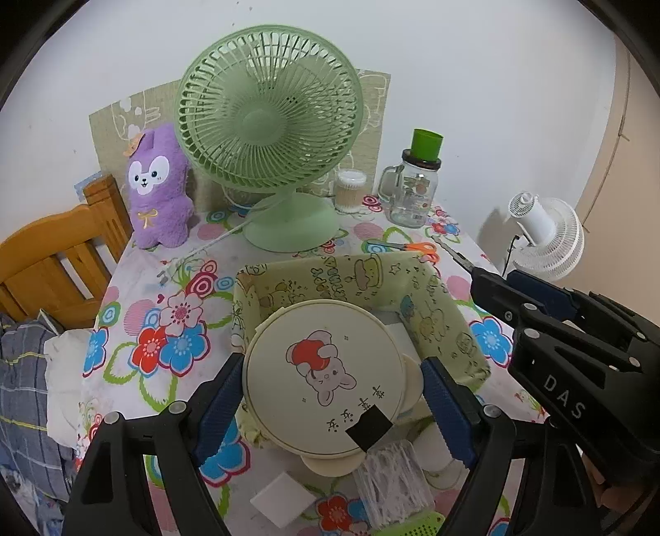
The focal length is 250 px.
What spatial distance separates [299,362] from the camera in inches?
4.28

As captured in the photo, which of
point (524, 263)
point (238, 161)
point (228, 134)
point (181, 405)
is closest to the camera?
point (181, 405)

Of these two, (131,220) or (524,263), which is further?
(524,263)

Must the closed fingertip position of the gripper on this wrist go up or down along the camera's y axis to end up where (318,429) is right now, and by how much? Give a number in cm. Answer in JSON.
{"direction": "down", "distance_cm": 2.5}

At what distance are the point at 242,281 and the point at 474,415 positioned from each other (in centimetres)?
20.8

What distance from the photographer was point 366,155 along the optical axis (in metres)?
0.491

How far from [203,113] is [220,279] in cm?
23.6

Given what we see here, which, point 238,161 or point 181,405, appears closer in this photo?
point 181,405

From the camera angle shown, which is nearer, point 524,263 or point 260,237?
point 260,237

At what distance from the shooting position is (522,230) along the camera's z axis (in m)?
0.577

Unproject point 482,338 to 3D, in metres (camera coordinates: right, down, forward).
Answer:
(0.214, 0.072, 0.313)

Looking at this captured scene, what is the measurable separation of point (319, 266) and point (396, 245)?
0.231m

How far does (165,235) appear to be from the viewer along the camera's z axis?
0.372 m

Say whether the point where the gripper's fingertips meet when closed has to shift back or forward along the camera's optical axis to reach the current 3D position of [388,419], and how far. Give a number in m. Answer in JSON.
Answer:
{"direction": "back", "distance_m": 0.030}

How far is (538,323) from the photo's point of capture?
0.267 ft

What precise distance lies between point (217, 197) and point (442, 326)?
1.578ft

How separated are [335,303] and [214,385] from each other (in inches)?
2.65

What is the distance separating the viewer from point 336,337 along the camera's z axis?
0.379ft

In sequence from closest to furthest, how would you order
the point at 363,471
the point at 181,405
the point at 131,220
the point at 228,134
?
the point at 181,405
the point at 363,471
the point at 228,134
the point at 131,220

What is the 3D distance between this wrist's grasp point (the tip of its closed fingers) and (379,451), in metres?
0.154

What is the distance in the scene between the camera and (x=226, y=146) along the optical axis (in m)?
0.231

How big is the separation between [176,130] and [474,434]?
0.365m

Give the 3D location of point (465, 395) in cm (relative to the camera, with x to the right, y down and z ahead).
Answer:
(4.9, 4.0, 8.0)

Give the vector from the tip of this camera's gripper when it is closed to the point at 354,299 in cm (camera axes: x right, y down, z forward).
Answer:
(2.5, -2.1, 16.0)

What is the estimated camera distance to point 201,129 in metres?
0.212

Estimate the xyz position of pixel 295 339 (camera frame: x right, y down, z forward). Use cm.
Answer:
(-1.7, 2.4, 11.3)

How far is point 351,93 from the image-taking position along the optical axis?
0.699 feet
